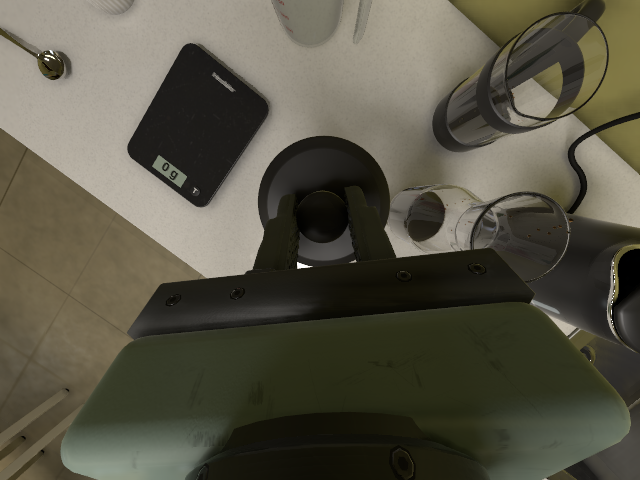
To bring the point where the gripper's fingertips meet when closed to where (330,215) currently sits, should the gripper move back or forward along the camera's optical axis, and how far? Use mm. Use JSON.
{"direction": "back", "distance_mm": 23}

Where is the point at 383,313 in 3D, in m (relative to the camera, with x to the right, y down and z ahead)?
(0.017, 0.020, 0.064)

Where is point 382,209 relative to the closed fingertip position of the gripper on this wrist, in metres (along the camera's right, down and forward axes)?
(0.044, 0.003, 0.011)

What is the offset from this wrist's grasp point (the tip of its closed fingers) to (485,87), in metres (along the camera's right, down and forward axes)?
(0.179, -0.141, 0.100)

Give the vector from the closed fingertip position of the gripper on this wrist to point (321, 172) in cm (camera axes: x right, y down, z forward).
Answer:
(0.0, -2.2, 0.3)

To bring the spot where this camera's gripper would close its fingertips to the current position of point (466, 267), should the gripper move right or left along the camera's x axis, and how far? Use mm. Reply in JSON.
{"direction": "right", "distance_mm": 41}

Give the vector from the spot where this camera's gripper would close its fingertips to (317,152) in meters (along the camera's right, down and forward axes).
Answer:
(-0.003, -0.034, 0.000)

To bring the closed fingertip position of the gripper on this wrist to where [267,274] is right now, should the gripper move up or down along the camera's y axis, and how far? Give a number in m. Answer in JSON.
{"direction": "down", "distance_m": 0.036}

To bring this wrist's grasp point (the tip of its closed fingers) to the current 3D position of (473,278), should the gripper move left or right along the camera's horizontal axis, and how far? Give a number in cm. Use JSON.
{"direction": "right", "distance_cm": 4.1}

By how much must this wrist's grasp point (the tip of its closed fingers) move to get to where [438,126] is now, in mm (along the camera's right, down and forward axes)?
(186, -155, 219)

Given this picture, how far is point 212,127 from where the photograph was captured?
1.335 ft

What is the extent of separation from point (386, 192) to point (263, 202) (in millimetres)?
89

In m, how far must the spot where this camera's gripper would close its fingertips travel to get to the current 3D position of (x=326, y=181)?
0.017

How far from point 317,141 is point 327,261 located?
0.087m

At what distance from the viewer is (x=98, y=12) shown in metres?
0.400

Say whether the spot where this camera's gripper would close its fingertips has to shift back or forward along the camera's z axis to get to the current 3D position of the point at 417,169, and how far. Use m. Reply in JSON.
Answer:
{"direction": "forward", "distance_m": 0.257}

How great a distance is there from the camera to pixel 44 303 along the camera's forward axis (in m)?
1.545

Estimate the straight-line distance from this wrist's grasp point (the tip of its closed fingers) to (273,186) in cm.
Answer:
3.7

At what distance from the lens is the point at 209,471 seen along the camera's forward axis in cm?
3.9
